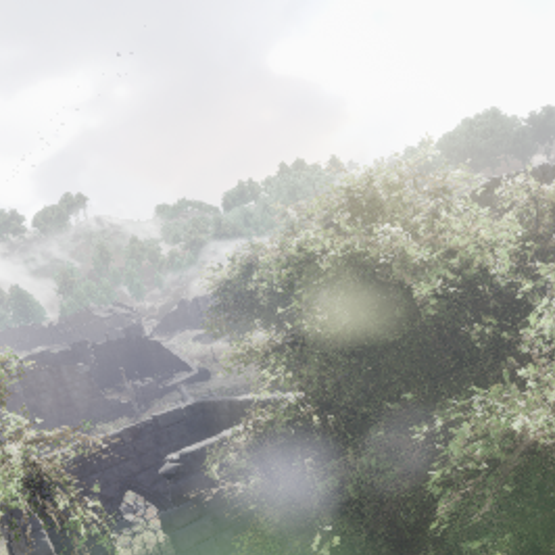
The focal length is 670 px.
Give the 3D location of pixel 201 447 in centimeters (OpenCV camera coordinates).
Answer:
(-139, 317, 1201)

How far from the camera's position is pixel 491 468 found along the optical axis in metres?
3.00

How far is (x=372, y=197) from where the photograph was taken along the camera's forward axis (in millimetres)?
6948

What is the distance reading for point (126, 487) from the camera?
16626mm

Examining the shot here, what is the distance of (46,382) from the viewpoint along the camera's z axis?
45.1 metres

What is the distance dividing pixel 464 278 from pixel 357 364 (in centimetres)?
163

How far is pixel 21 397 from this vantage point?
4354 centimetres

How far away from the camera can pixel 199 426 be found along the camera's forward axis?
18100mm

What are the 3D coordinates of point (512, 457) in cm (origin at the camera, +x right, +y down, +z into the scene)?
(108, 84, 292)

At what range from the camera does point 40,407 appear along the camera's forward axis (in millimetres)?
44487

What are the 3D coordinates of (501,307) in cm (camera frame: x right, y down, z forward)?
(257, 38, 752)

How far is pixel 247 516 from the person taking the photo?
481 inches

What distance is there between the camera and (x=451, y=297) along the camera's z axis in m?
6.31
